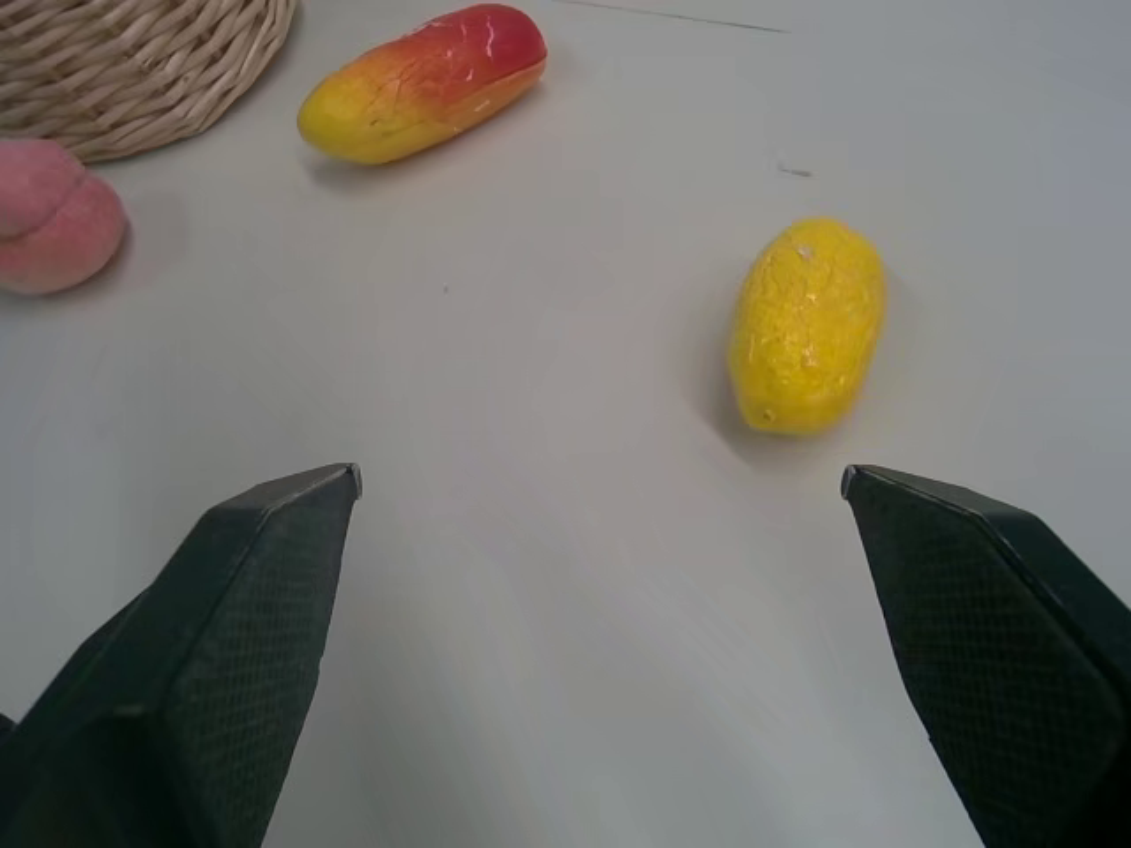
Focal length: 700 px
[request] Let me know whether the bumpy yellow lemon at (810,304) exceeds 1in in width. Reply YES or NO.
[reply] YES
[request] Tell me how long the red-and-yellow mango at (437,80) is, end to end. (in inches)
[reply] 4.6
[request] In terms of depth, which comes first from the camera: the bumpy yellow lemon at (810,304) or the red-and-yellow mango at (437,80)?
[reply] bumpy yellow lemon
